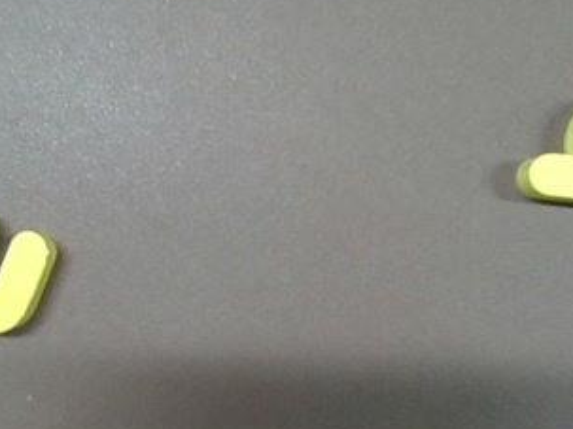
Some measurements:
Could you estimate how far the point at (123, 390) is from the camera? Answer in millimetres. 155
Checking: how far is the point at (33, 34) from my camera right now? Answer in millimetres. 159
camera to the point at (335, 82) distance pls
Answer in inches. 6.4
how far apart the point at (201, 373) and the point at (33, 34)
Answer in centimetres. 8.3
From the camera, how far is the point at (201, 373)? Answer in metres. 0.157
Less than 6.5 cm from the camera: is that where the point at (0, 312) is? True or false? False
